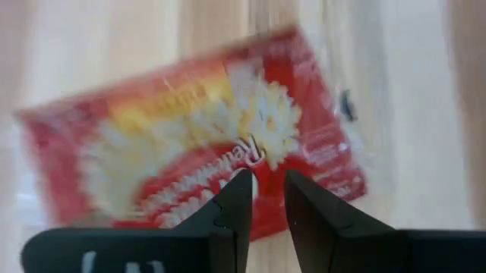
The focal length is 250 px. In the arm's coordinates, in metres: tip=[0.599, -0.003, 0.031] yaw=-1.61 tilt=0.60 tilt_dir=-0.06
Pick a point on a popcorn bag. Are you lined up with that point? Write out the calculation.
Popcorn bag: pixel (142, 144)
Going straight down, the gripper lands at: (264, 182)
Gap right in the image: about -0.068 m
Gap up in the image: about 0.020 m
Image right, in the arm's axes = (cos(yaw), sin(yaw)) = (cos(-1.61), sin(-1.61)) = (-0.039, -0.999)
Image up, in the arm's axes = (-sin(yaw), cos(yaw)) = (0.999, -0.039)
Move = gap right * image right + gap up * image up = -0.068 * (-0.039, -0.999) + 0.020 * (0.999, -0.039) = (0.023, 0.067) m
New position = tip + move = (0.599, -0.003) + (0.023, 0.067) = (0.622, 0.064) m
Distance to move = sqrt(0.023^2 + 0.067^2) = 0.071 m
Lined up (within 0.02 m)? 0.071 >= 0.02, so no
